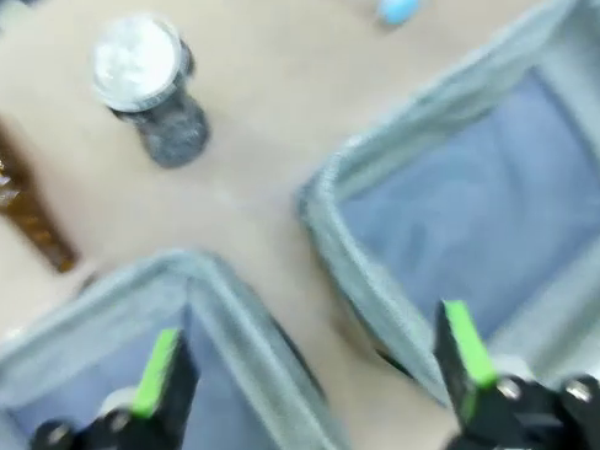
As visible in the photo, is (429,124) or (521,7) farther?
(521,7)

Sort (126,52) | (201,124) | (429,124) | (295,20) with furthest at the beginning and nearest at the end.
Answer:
(295,20) → (201,124) → (429,124) → (126,52)

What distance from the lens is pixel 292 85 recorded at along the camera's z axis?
35.4cm

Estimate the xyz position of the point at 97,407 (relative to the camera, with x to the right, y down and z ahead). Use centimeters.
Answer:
(-16.3, 15.0, 31.7)

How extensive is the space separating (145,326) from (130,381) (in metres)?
0.05

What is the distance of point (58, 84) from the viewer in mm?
349

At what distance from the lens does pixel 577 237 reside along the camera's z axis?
34.4cm

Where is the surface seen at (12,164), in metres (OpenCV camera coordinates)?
(-0.234, -0.048, 0.308)

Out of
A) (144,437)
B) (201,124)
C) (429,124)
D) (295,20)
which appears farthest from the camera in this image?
(295,20)

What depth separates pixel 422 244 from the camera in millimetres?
336

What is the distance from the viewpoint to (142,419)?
0.309 feet

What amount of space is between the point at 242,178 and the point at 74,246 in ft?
0.50

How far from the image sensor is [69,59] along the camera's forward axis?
352 millimetres

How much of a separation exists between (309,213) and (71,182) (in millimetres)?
206

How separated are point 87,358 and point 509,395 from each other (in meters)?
0.32

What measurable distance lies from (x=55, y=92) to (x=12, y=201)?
115 millimetres

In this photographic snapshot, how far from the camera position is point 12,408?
0.31m

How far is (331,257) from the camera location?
0.887 ft

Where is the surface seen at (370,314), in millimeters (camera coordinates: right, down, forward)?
(43, 55, 267)

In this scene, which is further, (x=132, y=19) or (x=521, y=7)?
(x=521, y=7)

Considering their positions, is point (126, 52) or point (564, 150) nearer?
point (126, 52)

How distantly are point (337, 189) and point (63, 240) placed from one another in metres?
0.21

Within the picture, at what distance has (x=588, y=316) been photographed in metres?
0.30
